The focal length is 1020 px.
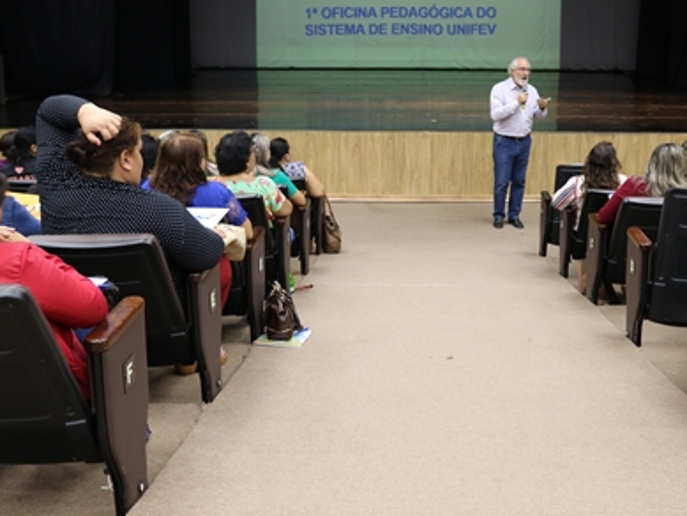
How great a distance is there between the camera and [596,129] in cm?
825

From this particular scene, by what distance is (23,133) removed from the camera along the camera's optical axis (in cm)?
509

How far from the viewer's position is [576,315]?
4605 millimetres

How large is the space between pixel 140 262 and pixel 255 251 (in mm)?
1148

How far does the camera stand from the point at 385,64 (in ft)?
46.0

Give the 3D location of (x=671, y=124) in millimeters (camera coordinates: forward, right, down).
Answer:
(8763, 2868, -1165)

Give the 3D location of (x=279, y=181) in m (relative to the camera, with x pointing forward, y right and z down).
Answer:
(5.13, -0.32, -0.38)

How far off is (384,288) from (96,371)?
2.81 metres

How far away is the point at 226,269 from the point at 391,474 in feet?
4.05

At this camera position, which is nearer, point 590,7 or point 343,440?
point 343,440

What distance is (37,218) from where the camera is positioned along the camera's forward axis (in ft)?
11.9

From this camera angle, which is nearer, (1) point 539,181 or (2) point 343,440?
(2) point 343,440

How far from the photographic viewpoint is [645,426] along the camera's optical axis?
323 centimetres

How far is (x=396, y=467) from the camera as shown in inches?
115

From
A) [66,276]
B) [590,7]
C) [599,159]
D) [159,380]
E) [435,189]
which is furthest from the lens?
[590,7]

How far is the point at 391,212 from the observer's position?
743 centimetres

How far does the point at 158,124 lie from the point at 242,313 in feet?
16.3

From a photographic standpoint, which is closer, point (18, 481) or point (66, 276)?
point (66, 276)

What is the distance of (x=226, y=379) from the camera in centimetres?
374

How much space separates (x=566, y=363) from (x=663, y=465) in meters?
1.00

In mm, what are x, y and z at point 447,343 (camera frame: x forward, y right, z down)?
(4146, 424, 349)

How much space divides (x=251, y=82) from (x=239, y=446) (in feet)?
32.5

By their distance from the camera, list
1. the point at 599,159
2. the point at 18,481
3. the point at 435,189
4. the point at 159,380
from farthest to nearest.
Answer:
the point at 435,189
the point at 599,159
the point at 159,380
the point at 18,481
